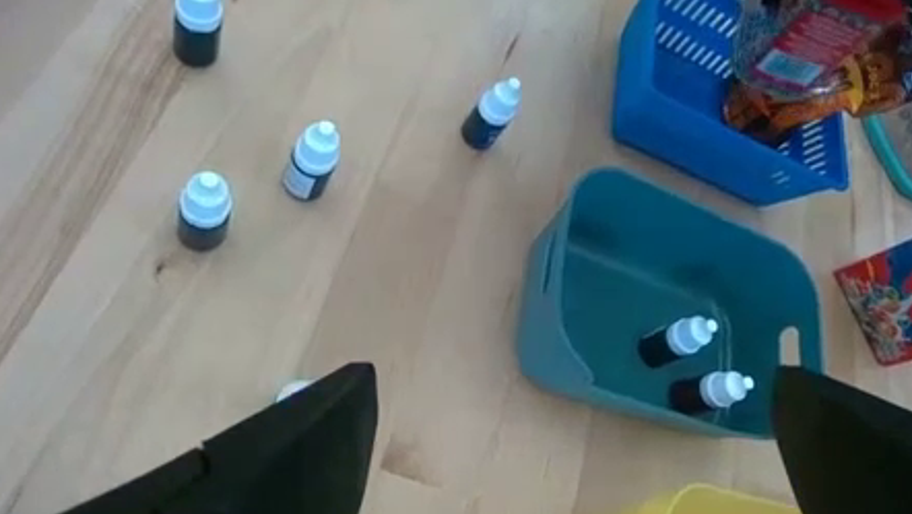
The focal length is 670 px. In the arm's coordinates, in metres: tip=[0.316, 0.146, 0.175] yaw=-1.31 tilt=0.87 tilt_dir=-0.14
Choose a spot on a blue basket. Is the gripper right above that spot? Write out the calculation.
Blue basket: pixel (675, 48)
Spot straight below the gripper: (338, 504)
Gap right in the image: about 0.190 m
Gap up in the image: about 0.304 m
Image right, in the arm's axes = (cos(yaw), sin(yaw)) = (cos(-1.31), sin(-1.31)) = (0.258, -0.966)
Image up, in the arm's axes = (-sin(yaw), cos(yaw)) = (0.966, 0.258)
Move = gap right * image right + gap up * image up = 0.190 * (0.258, -0.966) + 0.304 * (0.966, 0.258) = (0.343, -0.105) m
Goal = tip + move = (0.316, 0.146) + (0.343, -0.105) = (0.659, 0.041) m
Length of the move = sqrt(0.343^2 + (-0.105)^2) = 0.359 m
Lined up (within 0.02 m)? 0.359 >= 0.02, so no
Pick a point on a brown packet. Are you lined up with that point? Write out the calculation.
Brown packet: pixel (877, 81)
Spot straight below the gripper: (338, 504)
Gap right in the image: about 0.271 m
Gap up in the image: about 0.245 m
Image right, in the arm's axes = (cos(yaw), sin(yaw)) = (cos(-1.31), sin(-1.31)) = (0.258, -0.966)
Image up, in the arm's axes = (-sin(yaw), cos(yaw)) = (0.966, 0.258)
Move = gap right * image right + gap up * image up = 0.271 * (0.258, -0.966) + 0.245 * (0.966, 0.258) = (0.307, -0.199) m
Goal = tip + move = (0.316, 0.146) + (0.307, -0.199) = (0.623, -0.053) m
Length of the move = sqrt(0.307^2 + (-0.199)^2) = 0.366 m
Lined up (within 0.02 m)? 0.366 >= 0.02, so no
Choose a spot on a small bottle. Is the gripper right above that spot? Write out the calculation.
Small bottle: pixel (487, 120)
Spot straight below the gripper: (338, 504)
Gap right in the image: about 0.049 m
Gap up in the image: about 0.186 m
Image right, in the arm's axes = (cos(yaw), sin(yaw)) = (cos(-1.31), sin(-1.31)) = (0.258, -0.966)
Image up, in the arm's axes = (-sin(yaw), cos(yaw)) = (0.966, 0.258)
Move = gap right * image right + gap up * image up = 0.049 * (0.258, -0.966) + 0.186 * (0.966, 0.258) = (0.192, 0.001) m
Goal = tip + move = (0.316, 0.146) + (0.192, 0.001) = (0.508, 0.147) m
Length of the move = sqrt(0.192^2 + 0.001^2) = 0.192 m
Lined up (within 0.02 m)? 0.192 >= 0.02, so no
